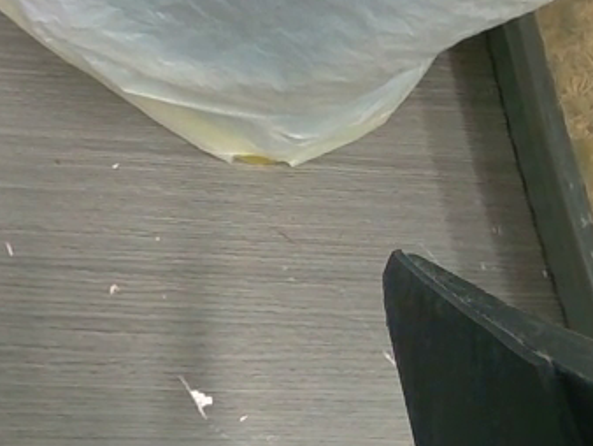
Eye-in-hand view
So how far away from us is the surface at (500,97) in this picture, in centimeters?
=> Somewhere near 41.1 centimeters.
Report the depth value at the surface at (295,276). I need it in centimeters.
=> The depth is 36.0 centimeters.
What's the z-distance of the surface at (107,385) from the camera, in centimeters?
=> The depth is 32.6 centimeters.
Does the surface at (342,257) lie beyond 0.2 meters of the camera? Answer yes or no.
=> Yes
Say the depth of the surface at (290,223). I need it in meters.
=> It's about 0.366 meters away.
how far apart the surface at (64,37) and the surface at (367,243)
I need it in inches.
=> roughly 7.5 inches
